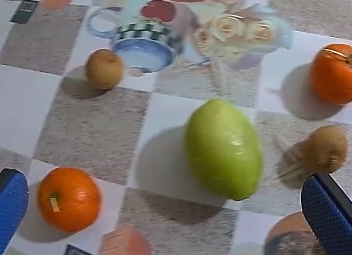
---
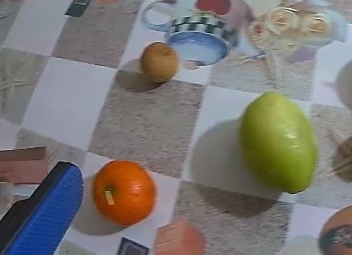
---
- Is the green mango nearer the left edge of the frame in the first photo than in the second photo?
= yes
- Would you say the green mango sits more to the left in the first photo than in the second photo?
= yes
